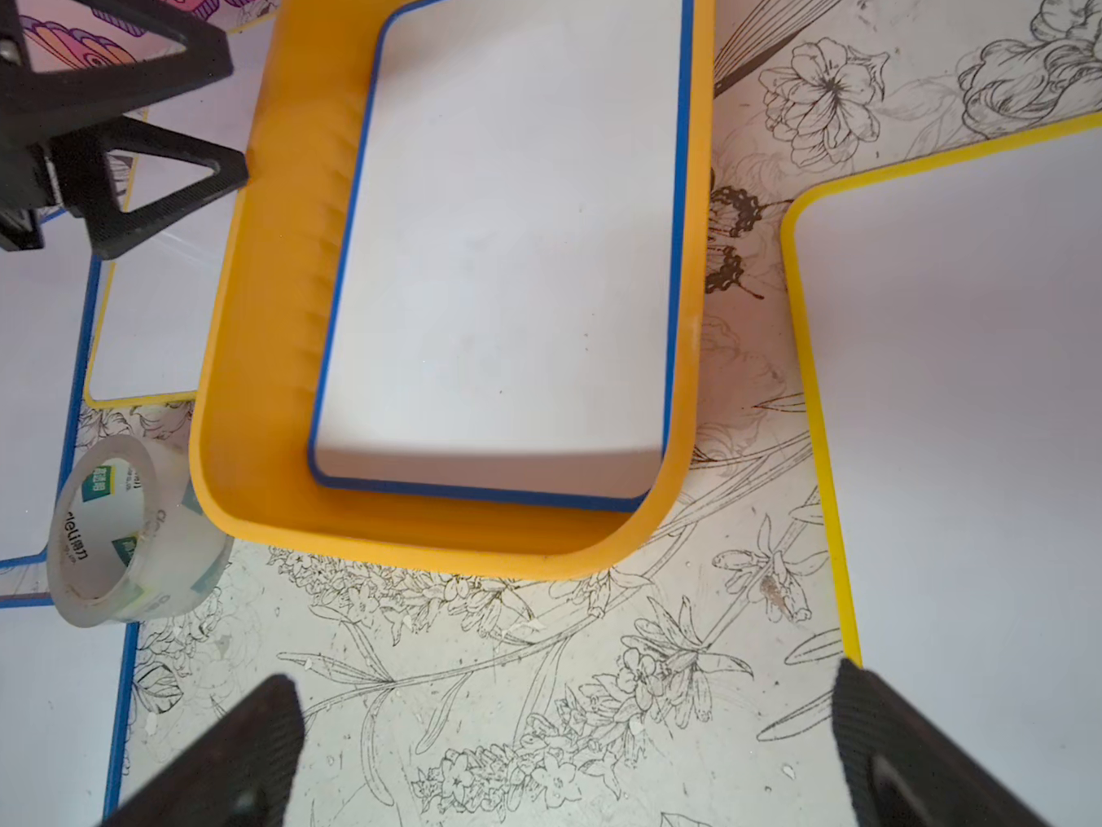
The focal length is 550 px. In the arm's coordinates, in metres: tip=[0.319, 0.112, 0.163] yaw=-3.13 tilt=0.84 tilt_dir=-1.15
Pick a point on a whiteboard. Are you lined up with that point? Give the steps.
Whiteboard: at (1086, 308)
Where the gripper would land if lowered straight down: (715, 628)
Gap right in the image ≈ 0.143 m
Gap up in the image ≈ 0.109 m
Image right, in the arm's axes = (cos(yaw), sin(yaw)) = (cos(-3.13), sin(-3.13)) = (-1.000, -0.012)
Image up, in the arm's axes = (-sin(yaw), cos(yaw)) = (0.012, -1.000)
Move = gap right × image right + gap up × image up = 0.143 × (-1.000, -0.012) + 0.109 × (0.012, -1.000) = (-0.142, -0.111) m
Target = tip + move = (0.319, 0.112) + (-0.142, -0.111) = (0.177, 0.001) m
Distance to move = √((-0.142)² + (-0.111)²) = 0.180 m
Lined up (within 0.02 m)? 0.180 ≥ 0.02, so no
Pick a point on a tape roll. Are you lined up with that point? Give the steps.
Tape roll: at (169, 565)
Where the gripper would land if lowered straight down: (715, 628)
Gap right in the image ≈ -0.303 m
Gap up in the image ≈ 0.023 m
Image right, in the arm's axes = (cos(yaw), sin(yaw)) = (cos(-3.13), sin(-3.13)) = (-1.000, -0.012)
Image up, in the arm's axes = (-sin(yaw), cos(yaw)) = (0.012, -1.000)
Move = gap right × image right + gap up × image up = -0.303 × (-1.000, -0.012) + 0.023 × (0.012, -1.000) = (0.303, -0.019) m
Target = tip + move = (0.319, 0.112) + (0.303, -0.019) = (0.622, 0.093) m
Distance to move = √(0.303² + (-0.019)²) = 0.304 m
Lined up (within 0.02 m)? 0.304 ≥ 0.02, so no
